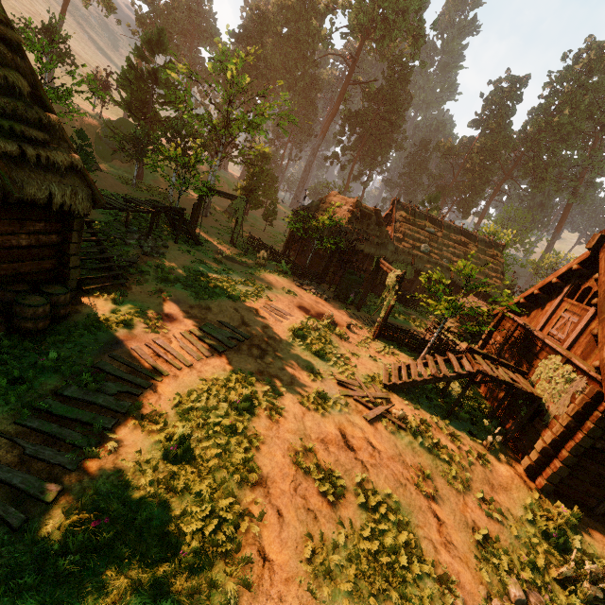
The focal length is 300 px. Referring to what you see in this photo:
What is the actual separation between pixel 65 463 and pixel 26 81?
30.4 ft

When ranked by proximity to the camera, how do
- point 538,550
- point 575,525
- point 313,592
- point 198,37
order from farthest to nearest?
point 198,37
point 575,525
point 538,550
point 313,592

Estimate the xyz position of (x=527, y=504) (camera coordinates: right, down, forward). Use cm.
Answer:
(652, 586, 879)

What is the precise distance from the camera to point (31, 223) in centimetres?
756

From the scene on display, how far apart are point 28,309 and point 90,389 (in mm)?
2596

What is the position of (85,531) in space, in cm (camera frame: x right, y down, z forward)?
(-308, 326, 430)

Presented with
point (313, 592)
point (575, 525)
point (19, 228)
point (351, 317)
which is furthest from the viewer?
point (351, 317)

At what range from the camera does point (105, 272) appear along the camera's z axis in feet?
36.1

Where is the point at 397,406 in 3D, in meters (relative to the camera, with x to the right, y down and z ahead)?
(3.32, 3.61, 10.56)

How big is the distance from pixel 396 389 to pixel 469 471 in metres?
3.34

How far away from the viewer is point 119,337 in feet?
28.6

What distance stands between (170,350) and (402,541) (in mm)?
7507

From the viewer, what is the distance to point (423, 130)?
78375mm

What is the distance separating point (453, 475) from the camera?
344 inches

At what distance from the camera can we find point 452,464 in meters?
9.12

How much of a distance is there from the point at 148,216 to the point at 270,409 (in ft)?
55.4

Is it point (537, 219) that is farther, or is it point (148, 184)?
point (537, 219)

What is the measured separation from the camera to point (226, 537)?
524cm

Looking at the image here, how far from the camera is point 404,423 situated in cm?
981

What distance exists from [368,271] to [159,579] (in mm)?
23104

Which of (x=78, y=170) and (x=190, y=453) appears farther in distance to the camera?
(x=78, y=170)

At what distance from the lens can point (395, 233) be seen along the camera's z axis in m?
27.1
